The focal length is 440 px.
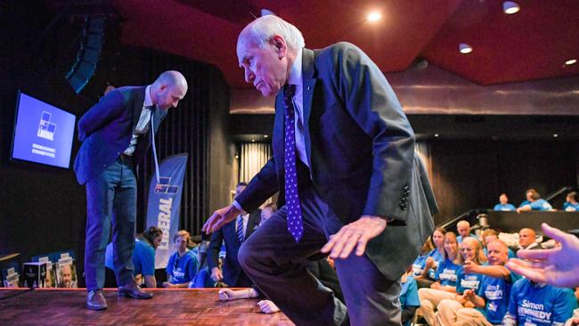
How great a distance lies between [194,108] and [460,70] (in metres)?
5.69

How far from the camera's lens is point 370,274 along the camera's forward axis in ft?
4.14

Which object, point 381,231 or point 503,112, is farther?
point 503,112

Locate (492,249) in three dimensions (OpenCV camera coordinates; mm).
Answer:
(1677, 719, 3654)

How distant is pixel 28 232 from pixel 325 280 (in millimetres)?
3845

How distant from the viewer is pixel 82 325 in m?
1.93

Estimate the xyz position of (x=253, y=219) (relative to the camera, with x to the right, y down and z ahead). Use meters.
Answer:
(-0.28, 0.43, 3.38)

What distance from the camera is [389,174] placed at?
3.84 feet

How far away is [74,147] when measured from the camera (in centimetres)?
559

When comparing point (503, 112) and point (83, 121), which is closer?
point (83, 121)

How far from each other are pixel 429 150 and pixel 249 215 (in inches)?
324

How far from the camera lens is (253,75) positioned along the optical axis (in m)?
1.45

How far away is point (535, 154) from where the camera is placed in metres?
11.4

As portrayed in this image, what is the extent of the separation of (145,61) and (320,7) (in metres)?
3.05

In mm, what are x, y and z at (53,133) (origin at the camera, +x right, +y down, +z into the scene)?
(-2624, -331, 4898)

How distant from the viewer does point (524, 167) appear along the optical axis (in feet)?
37.4

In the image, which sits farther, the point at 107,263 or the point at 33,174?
the point at 33,174

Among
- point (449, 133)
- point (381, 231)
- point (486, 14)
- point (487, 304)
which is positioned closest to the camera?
point (381, 231)

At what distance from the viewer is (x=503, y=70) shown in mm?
9062

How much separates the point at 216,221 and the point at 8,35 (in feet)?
13.3

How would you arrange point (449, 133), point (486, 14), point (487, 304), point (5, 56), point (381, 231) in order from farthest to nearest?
1. point (449, 133)
2. point (486, 14)
3. point (5, 56)
4. point (487, 304)
5. point (381, 231)

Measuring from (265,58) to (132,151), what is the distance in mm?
1481

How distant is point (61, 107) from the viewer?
520 cm
